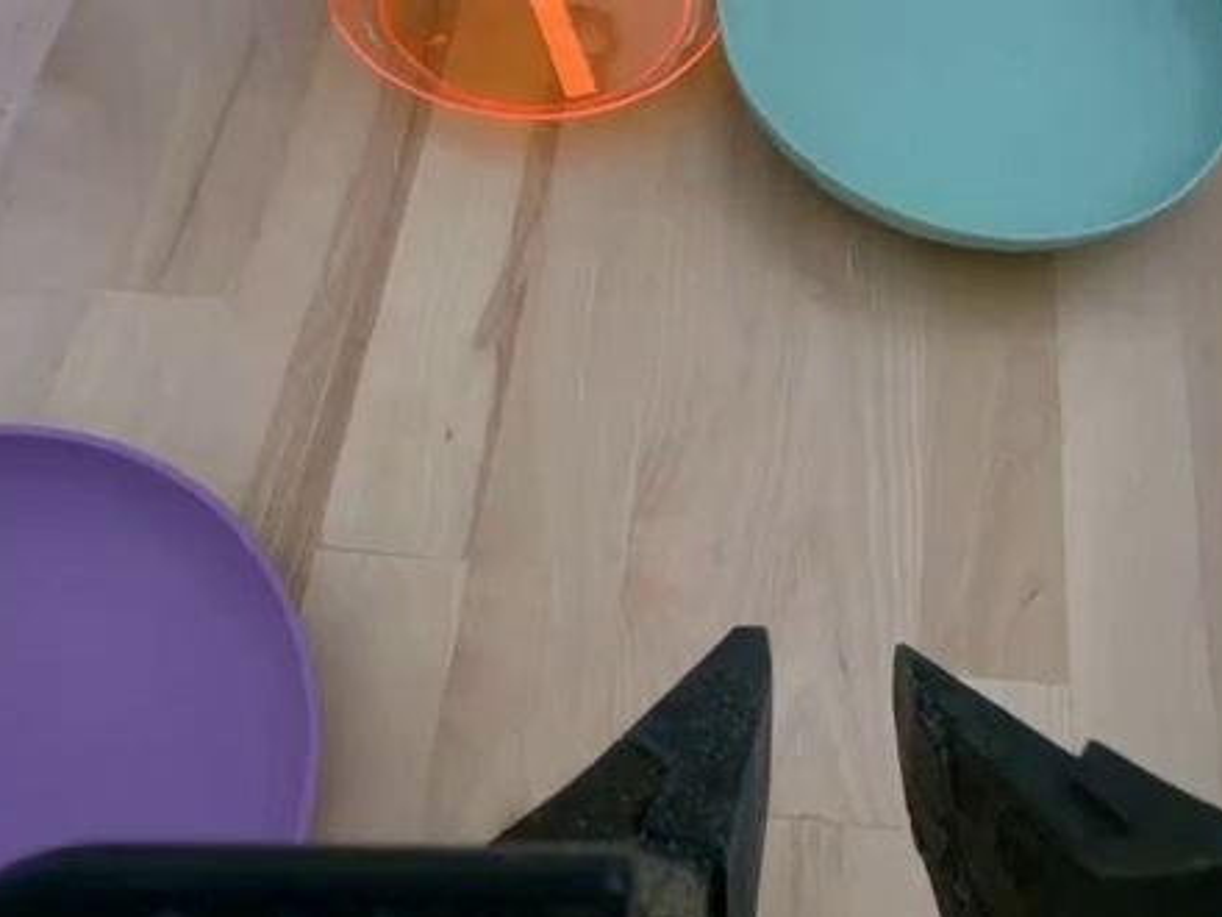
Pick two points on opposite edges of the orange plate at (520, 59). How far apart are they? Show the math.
Actual size ≈ 12.3 cm
Edges: (367, 61), (695, 61)
Apparent size = 695 − 367 = 328 px
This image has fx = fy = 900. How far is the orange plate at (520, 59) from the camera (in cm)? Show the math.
Depth = focal length × actual size ÷ apparent size = 900 × 12.3 ÷ 328 = 33.8 cm
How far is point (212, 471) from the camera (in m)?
0.276
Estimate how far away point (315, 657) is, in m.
0.260
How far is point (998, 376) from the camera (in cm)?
31.0
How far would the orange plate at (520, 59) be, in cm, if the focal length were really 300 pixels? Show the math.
Depth = focal length × actual size ÷ apparent size = 300 × 12.3 ÷ 328 = 11.2 cm
